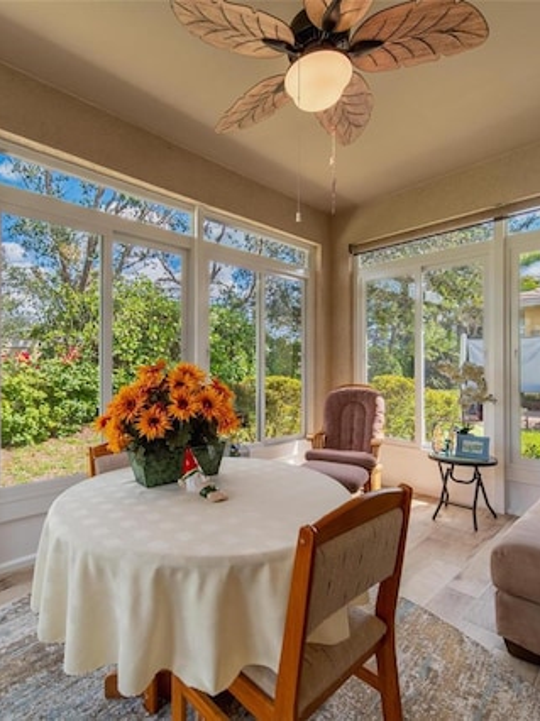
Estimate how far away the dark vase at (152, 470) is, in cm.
146.8
